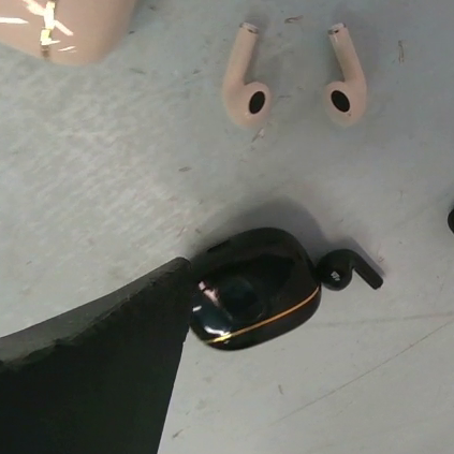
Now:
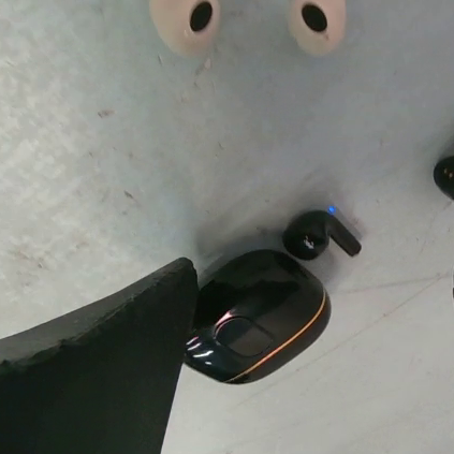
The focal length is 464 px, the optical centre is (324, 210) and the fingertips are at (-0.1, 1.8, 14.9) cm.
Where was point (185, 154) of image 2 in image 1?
[241, 199]
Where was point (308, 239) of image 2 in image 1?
[335, 273]
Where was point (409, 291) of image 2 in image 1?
[433, 324]
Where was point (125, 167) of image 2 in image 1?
[196, 210]
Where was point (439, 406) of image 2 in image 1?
out of view
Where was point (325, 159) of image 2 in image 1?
[354, 206]
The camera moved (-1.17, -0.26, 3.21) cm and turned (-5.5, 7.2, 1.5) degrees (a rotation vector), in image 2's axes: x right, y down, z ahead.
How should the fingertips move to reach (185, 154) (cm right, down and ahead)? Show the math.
Same point in image 1: (241, 199)
Lens distortion: small
With the camera's turn undone = (241, 199) rotated by (5.5, -7.2, -1.5) degrees = (177, 156)
Parallax in x = 177 − 185 = -8 px, too small to triangulate
Estimated depth ≈ 13.4 cm
Right of the camera = (x − centre x) × depth ÷ focal length = (185 − 324) × 13.4 ÷ 464 = -4.0 cm
Down from the camera = (y − centre y) × depth ÷ focal length = (154 − 210) × 13.4 ÷ 464 = -1.6 cm
From the fingertips = (right, down, depth) − fingertips = (-4.0, -1.6, 13.4) − (-0.1, 1.8, 14.9) = (-3.9, -3.4, -1.5) cm
Between the fingers? no
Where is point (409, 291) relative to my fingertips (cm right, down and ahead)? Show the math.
Same point in image 1: (433, 324)
Lens distortion: small
With the camera's turn undone = (433, 324) rotated by (5.5, -7.2, -1.5) degrees = (374, 274)
Parallax in x = 374 − 409 = -35 px
Pixels from centre = 374 − 324 = 50 px
Depth = (focal length × move right − pixels from centre × move ahead) ÷ parallax = (464 × (-1.17) − 50 × 3.21) ÷ (-35) = (-542.88 − 160.5) ÷ (-35) = -703.38 ÷ (-35) = 20.1 cm
Right of the camera = (x − centre x) × depth ÷ focal length = (409 − 324) × 20.1 ÷ 464 = 3.7 cm
Down from the camera = (y − centre y) × depth ÷ focal length = (291 − 210) × 20.1 ÷ 464 = 3.5 cm
From the fingertips = (right, down, depth) − fingertips = (3.7, 3.5, 20.1) − (-0.1, 1.8, 14.9) = (3.8, 1.7, 5.2) cm
Between the fingers? no
